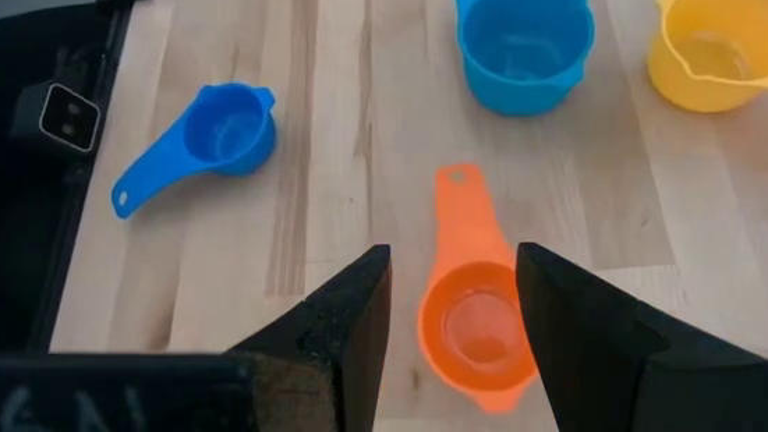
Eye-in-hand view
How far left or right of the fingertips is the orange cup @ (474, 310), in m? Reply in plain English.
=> Seen from the wrist camera, the orange cup @ (474, 310) is offset from the fingertips by 0.028 m right.
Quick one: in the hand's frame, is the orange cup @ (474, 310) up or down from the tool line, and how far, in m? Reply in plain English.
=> The up/down offset of the orange cup @ (474, 310) from the tool axis, in the gripper's own frame, is 0.109 m down.
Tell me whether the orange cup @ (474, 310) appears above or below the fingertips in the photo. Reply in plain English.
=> The orange cup @ (474, 310) appears below the fingertips in the photo.
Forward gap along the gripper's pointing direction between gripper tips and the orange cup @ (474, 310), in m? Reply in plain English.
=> Counting only the direction the gripper points, the orange cup @ (474, 310) is ahead of the jaw tips by 0.130 m.
